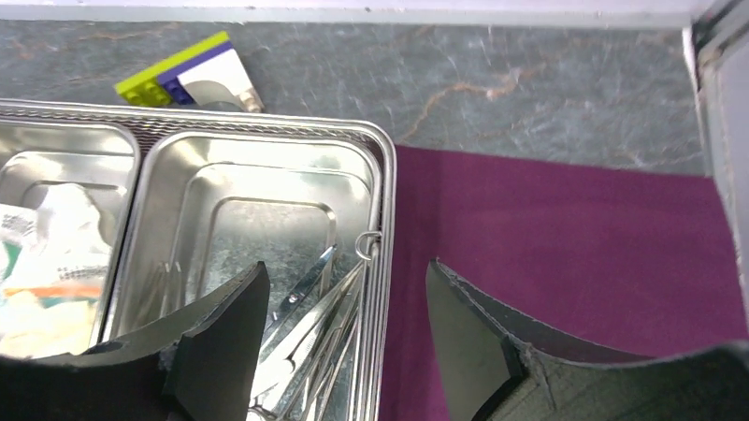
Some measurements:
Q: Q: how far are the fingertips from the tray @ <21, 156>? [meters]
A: 0.332 meters
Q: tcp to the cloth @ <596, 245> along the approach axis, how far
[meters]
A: 0.083 meters
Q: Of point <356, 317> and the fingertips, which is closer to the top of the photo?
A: the fingertips
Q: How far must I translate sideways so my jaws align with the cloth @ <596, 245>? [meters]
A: right: 0.171 meters
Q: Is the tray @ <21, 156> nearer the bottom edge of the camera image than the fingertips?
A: no
